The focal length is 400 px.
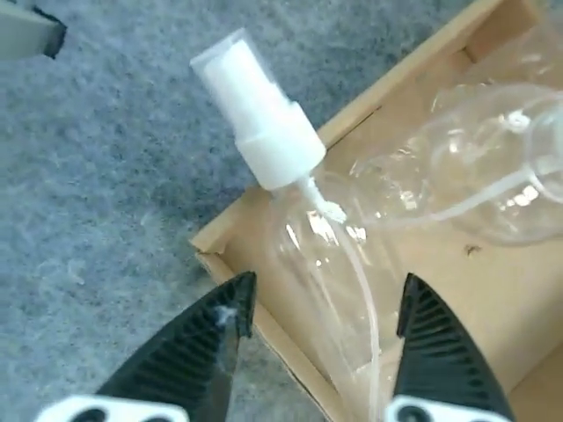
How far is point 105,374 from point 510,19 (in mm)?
216

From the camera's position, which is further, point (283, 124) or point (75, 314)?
point (75, 314)

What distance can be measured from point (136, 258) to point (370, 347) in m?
0.11

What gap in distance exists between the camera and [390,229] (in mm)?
178

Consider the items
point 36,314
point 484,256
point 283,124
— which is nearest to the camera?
point 283,124

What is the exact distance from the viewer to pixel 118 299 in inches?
6.44

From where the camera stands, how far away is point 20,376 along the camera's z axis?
0.16 m

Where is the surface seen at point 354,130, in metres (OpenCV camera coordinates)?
(0.028, -0.036, 0.176)

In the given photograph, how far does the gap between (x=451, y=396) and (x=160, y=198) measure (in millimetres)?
130

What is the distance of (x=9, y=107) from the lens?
0.524 feet

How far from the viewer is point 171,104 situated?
168 millimetres

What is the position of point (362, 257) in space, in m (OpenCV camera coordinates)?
(0.031, 0.020, 0.176)

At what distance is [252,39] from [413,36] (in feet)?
0.24

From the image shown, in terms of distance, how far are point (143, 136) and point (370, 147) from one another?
0.321 feet

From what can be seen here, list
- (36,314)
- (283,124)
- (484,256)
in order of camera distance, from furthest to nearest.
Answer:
(484,256), (36,314), (283,124)

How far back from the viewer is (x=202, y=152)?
16.9 centimetres

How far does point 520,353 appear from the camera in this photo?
0.606 feet

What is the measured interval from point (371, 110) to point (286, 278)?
78 millimetres

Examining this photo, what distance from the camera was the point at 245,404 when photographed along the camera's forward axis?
0.557 feet

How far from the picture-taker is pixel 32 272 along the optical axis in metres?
0.16

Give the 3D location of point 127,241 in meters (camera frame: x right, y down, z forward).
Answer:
(-0.068, 0.012, 0.165)
